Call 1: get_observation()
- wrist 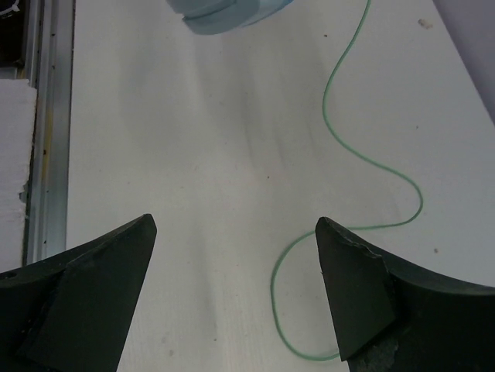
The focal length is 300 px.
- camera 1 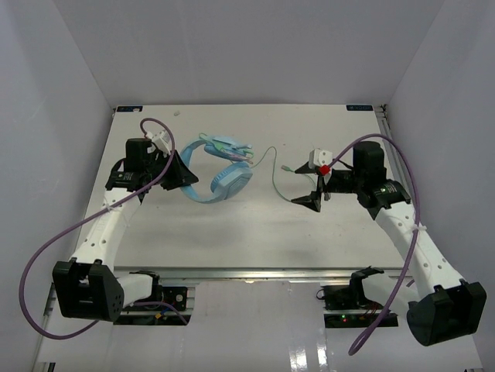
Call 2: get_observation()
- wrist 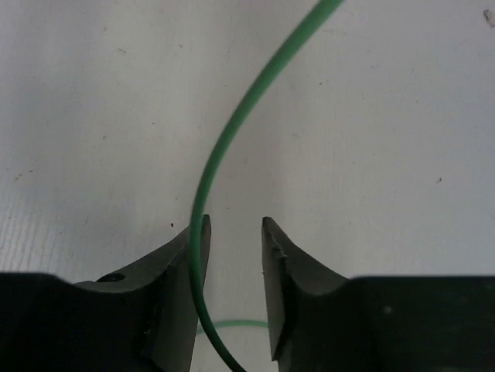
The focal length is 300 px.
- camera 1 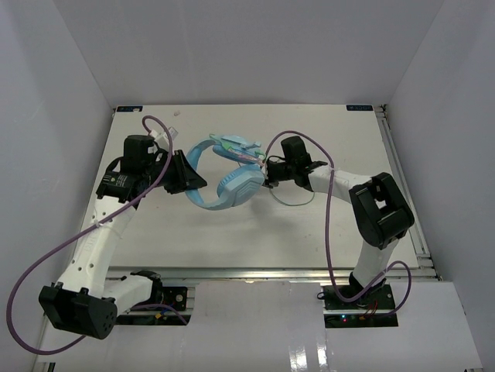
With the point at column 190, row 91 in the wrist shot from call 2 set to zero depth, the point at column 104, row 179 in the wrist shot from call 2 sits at -0.031 m.
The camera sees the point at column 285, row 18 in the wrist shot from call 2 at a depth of 0.279 m.
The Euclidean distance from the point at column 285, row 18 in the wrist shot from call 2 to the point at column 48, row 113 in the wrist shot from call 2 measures 0.215 m.
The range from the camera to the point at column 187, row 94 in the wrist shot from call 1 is 0.441 m.
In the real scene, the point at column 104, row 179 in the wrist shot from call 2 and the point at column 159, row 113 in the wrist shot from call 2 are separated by 0.062 m, point to point.
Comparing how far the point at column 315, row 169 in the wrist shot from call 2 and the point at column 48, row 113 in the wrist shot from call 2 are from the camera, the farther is the point at column 315, row 169 in the wrist shot from call 2.
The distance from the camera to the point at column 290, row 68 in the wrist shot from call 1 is 0.499 m.
